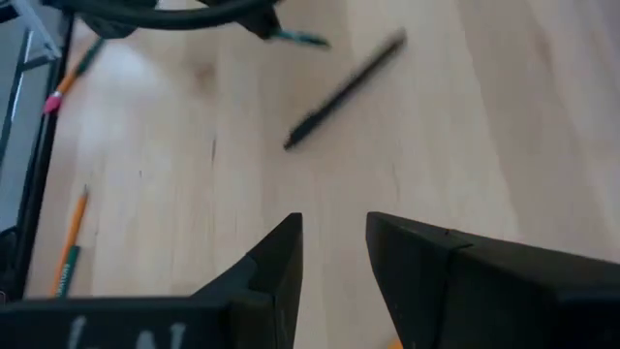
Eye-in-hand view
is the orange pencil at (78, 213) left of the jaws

Yes.

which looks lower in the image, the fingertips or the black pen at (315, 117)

The fingertips.

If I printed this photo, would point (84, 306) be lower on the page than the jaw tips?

Yes.

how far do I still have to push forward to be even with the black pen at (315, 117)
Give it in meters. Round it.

About 0.18 meters.

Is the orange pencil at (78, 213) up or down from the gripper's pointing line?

Down.

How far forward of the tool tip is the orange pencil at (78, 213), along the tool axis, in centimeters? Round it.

About 20 centimeters.

